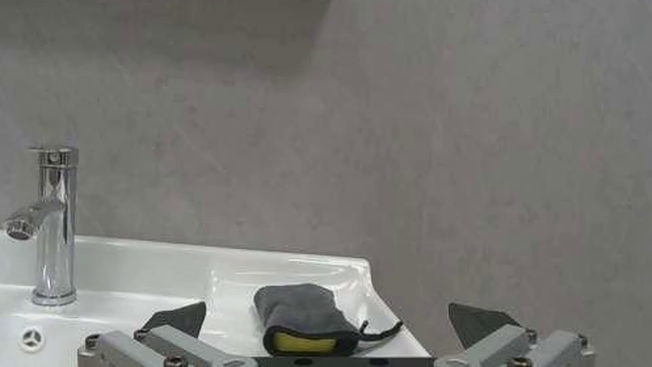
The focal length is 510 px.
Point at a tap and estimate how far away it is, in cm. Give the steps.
Pixel: (51, 279)
Edge pixels: (39, 304), (42, 147)
Apparent size = √((42 - 39)² + (304 - 147)²) = 157 px
Physical size ≈ 19.2 cm
Depth = focal length × physical size / apparent size = 510 × 19.2 / 157 = 62.4 cm
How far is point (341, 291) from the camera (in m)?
0.691
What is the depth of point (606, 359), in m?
0.815
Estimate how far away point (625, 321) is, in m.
0.812
